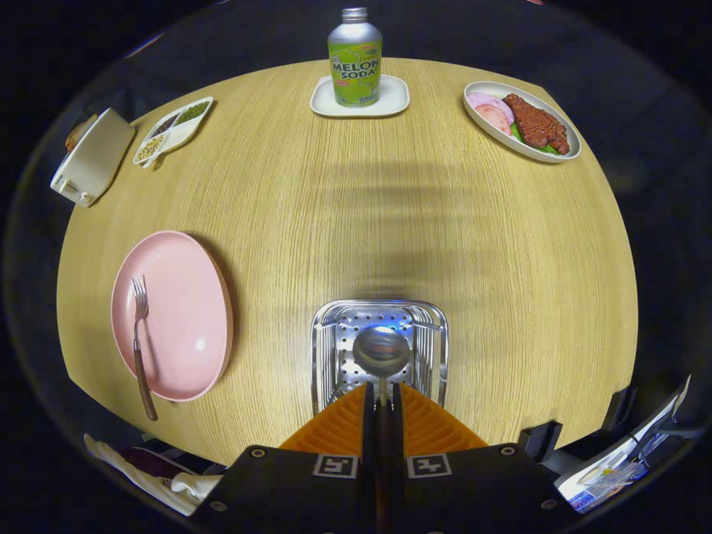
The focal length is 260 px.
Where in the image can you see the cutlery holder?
(326, 344)

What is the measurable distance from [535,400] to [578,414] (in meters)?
0.089

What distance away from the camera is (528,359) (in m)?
0.201

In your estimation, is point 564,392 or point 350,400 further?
point 564,392

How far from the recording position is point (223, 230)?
0.846ft

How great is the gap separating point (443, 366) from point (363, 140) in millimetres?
293

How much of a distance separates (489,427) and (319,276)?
242mm

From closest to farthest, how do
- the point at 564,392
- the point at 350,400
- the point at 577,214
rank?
the point at 350,400, the point at 564,392, the point at 577,214

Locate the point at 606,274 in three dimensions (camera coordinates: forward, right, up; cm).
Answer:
(21.5, 31.6, -0.4)

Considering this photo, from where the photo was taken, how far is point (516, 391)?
0.194m

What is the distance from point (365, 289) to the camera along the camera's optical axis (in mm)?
233

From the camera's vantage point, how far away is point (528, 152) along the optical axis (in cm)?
24.0

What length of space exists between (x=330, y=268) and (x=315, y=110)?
0.807 feet

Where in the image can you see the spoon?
(381, 352)

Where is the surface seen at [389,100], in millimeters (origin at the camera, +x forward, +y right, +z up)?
(290, 38, 268)

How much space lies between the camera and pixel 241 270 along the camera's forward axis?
245 mm

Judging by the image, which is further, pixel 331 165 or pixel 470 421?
pixel 331 165

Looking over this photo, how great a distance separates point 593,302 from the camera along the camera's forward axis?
0.209 m

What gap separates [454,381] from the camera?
0.203 meters
